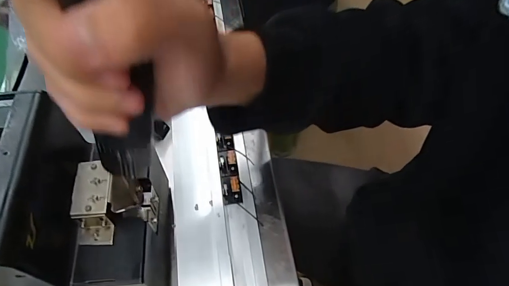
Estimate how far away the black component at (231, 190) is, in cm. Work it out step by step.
Edge pixels: (232, 175), (232, 204)
Physical size ≈ 2.8 cm
Size in the image = 204 - 175 = 29 px
Focal length ≈ 330 px
Depth = focal length * physical size / size in the image = 330 * 2.8 / 29 = 31.9 cm
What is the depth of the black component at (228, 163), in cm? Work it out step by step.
Edge pixels: (228, 150), (227, 176)
Physical size ≈ 2.6 cm
Size in the image = sqrt((228 - 227)^2 + (176 - 150)^2) = 26 px
Depth = focal length * physical size / size in the image = 330 * 2.6 / 26 = 33.0 cm
